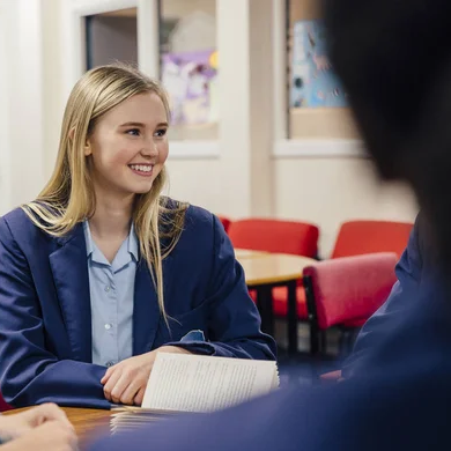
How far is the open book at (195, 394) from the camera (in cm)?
174.4
